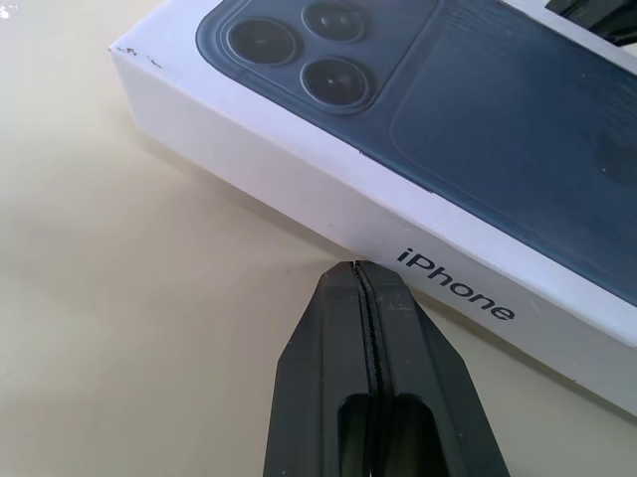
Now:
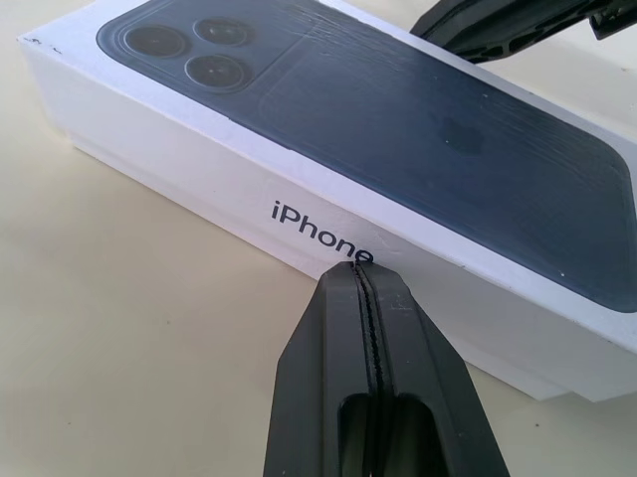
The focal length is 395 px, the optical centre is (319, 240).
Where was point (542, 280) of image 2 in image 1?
out of view
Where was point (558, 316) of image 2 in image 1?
out of view
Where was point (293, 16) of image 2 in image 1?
out of view
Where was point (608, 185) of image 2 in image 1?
out of view
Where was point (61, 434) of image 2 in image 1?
[178, 394]
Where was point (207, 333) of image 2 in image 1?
hidden
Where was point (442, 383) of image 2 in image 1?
on the gripper
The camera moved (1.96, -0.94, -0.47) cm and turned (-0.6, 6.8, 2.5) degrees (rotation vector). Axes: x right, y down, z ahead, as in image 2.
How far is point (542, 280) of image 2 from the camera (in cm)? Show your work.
Match in image 1: out of view, so can't triangulate
Depth by eye ≈ 8.6 cm
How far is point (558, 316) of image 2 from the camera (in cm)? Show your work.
Match in image 1: out of view, so can't triangulate
Depth by eye ≈ 8.3 cm
